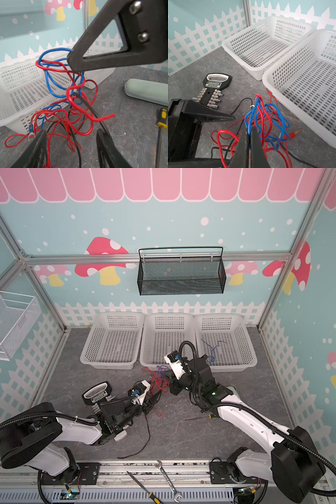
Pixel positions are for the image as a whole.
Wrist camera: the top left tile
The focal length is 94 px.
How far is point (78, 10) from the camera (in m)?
0.663
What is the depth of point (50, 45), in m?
0.601
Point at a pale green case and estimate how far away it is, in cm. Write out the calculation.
Pixel: (163, 94)
Opposite edges: (161, 104), (166, 84)
Size in pixels = √((166 − 161)² + (104 − 84)²) = 21 px
Real size ≈ 6.6 cm
Depth = focal length × real size ÷ size in pixels = 94 × 6.6 ÷ 21 = 29.5 cm
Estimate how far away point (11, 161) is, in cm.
21.5
